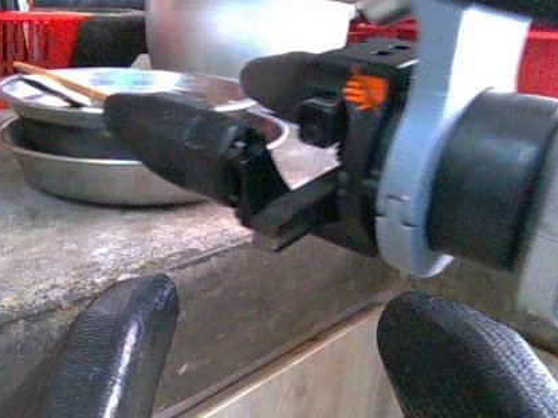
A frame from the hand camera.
Need to know the nearer one: the surface at 409,411 or the surface at 203,126.
A. the surface at 409,411 B. the surface at 203,126

A. the surface at 409,411

Need to know the nearer one: the surface at 432,410 or the surface at 365,243.
A. the surface at 432,410 B. the surface at 365,243

A. the surface at 432,410

Need to know the nearer one: the surface at 142,382 or the surface at 278,10.
A. the surface at 142,382 B. the surface at 278,10

A. the surface at 142,382

